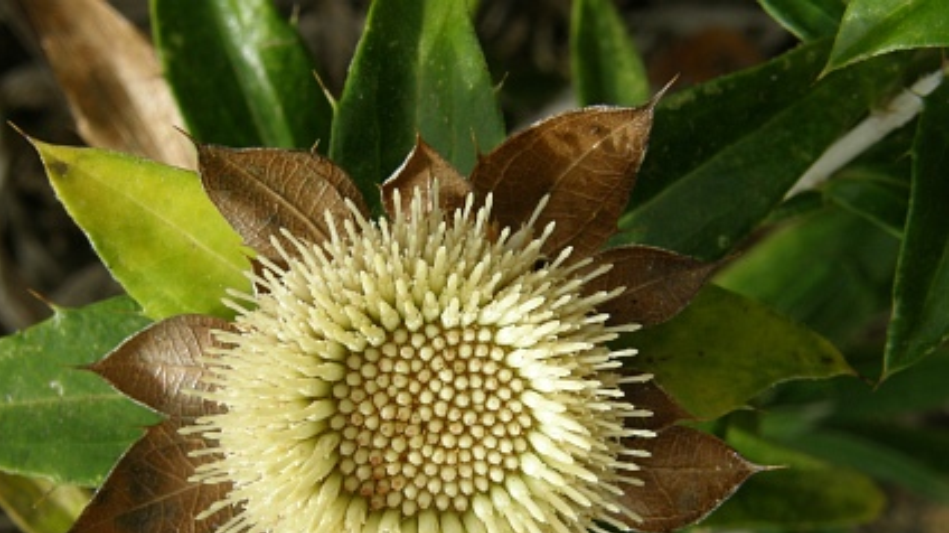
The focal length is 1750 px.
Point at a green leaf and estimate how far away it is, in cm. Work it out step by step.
Pixel: (746, 146)
Endpoints: (618, 238), (912, 57)
Size in the image = √((912 − 618)² + (238 − 57)²) = 345 px
Physical size ≈ 2.5 cm
Distance from the camera = focal length × physical size ÷ size in the image = 1750 × 2.5 ÷ 345 = 12.7 cm
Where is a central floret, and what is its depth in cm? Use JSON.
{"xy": [424, 419], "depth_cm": 11.8}
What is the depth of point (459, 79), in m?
0.123
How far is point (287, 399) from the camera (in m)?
0.116
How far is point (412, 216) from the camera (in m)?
0.114
